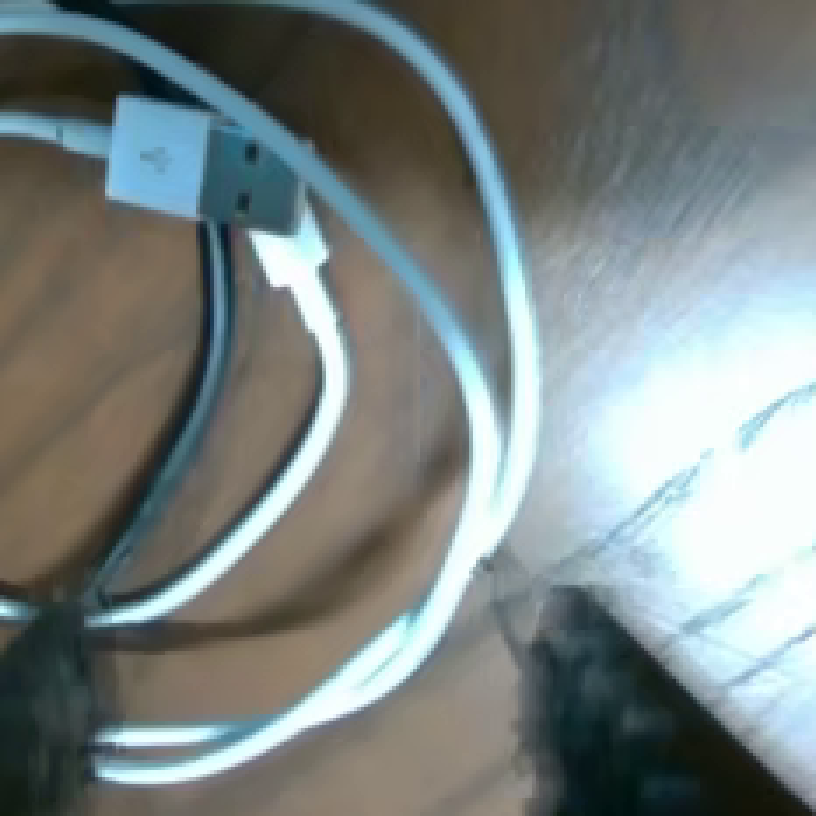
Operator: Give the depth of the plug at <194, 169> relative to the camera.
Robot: That's 0.141 m.
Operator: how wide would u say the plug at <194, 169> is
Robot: Approximately 0.012 m.
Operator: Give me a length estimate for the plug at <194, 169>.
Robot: It's 0.024 m long.
